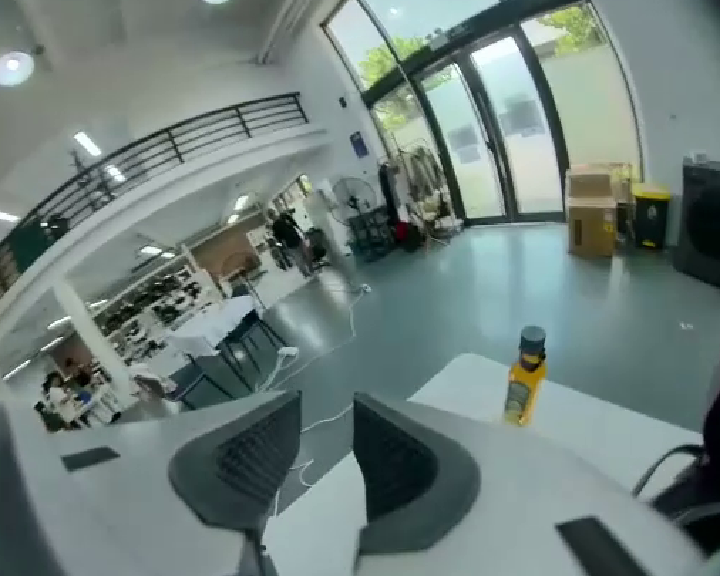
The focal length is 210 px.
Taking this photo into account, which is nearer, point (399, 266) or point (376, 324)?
point (376, 324)

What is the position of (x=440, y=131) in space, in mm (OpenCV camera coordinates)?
(1254, -2321, 2762)

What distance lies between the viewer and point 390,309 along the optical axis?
2236mm

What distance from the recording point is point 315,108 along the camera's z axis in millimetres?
3535

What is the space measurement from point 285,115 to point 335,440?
5.16 meters

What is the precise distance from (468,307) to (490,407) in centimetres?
158.7

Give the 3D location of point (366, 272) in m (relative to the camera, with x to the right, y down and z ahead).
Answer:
(0.105, -0.253, 3.455)

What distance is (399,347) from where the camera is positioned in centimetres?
167.6

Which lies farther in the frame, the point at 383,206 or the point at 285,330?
the point at 383,206

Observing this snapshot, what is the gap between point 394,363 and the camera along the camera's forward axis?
5.066 ft

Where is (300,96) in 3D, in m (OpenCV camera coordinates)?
(-1.105, -4.032, 3.495)

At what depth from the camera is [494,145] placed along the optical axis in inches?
94.56

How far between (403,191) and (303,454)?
351.7 cm

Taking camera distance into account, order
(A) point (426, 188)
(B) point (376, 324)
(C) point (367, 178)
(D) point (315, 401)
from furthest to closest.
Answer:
(C) point (367, 178) → (A) point (426, 188) → (B) point (376, 324) → (D) point (315, 401)

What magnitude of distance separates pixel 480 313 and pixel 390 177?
257.4 cm

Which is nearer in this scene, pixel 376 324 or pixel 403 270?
pixel 376 324

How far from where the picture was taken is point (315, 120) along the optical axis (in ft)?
12.19

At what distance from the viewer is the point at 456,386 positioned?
42.9cm

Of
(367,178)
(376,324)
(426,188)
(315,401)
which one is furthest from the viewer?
(367,178)

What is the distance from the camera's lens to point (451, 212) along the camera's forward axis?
10.582ft

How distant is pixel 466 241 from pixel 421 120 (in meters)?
1.98

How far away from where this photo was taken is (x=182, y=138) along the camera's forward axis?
8.043 feet

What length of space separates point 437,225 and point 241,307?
3.06m
